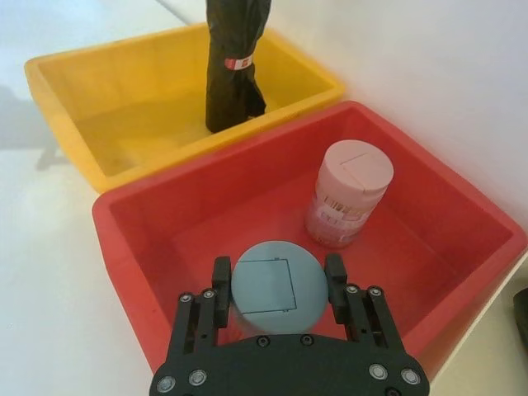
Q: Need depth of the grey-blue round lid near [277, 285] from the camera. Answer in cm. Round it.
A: Around 16cm.
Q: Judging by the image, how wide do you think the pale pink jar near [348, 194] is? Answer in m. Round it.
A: Around 0.05m.
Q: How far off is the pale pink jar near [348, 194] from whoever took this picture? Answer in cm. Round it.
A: Around 22cm.
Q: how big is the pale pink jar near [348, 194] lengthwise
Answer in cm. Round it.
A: Around 9cm.
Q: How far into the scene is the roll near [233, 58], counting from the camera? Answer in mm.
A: Around 272mm.
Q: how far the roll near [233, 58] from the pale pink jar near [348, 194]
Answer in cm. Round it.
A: Around 15cm.
